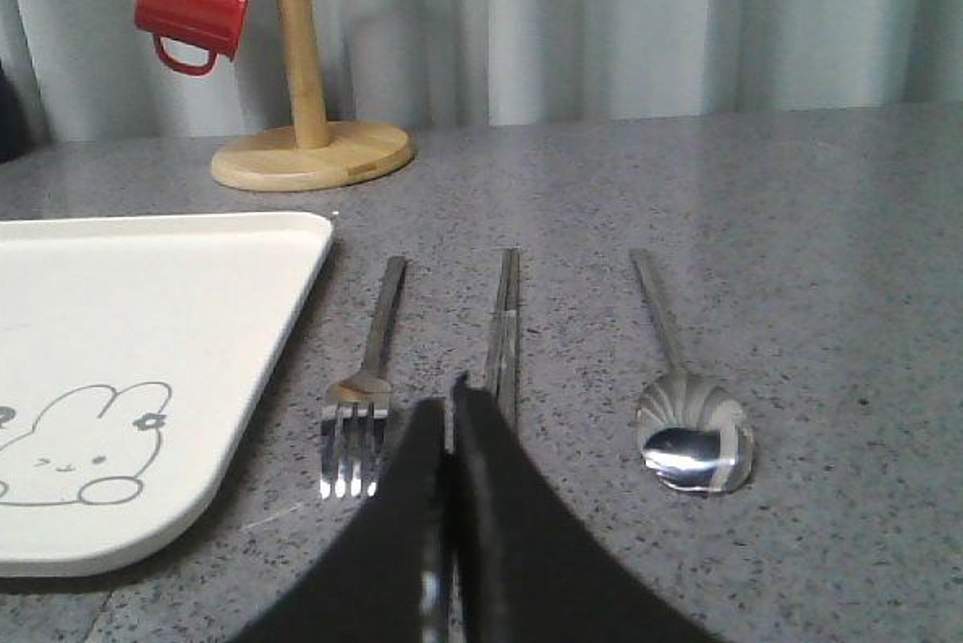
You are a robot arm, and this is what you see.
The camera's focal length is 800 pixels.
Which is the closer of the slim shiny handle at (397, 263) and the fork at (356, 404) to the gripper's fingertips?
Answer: fork
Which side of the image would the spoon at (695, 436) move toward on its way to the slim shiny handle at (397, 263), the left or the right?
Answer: left
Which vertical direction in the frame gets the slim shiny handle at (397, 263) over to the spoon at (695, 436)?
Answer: down
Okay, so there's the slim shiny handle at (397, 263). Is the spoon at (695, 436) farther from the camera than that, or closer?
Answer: closer
